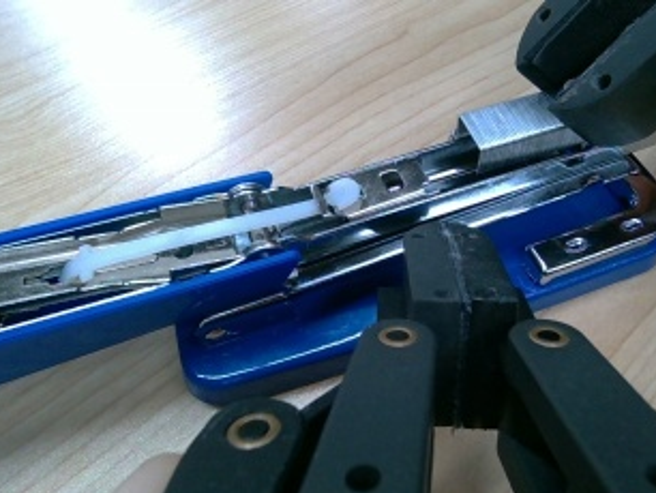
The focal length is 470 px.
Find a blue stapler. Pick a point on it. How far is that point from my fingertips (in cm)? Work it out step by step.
Where the fingertips would meet: pixel (438, 283), depth ≈ 11.2 cm
Blue stapler: pixel (247, 262), depth ≈ 9.2 cm
Ahead = object depth - fingertip depth = 9.2 - 11.2 = -2.0 cm
Right of the fingertips ≈ -4.0 cm
Down from the fingertips ≈ -0.5 cm
Total distance = sqrt(ahead^2 + right^2 + down^2) = sqrt((-2.0)^2 + (-4.0)^2 + (-0.5)^2) = 4.5 cm
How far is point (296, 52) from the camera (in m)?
0.18
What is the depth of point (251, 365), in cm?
10.0
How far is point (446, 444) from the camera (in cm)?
10.2
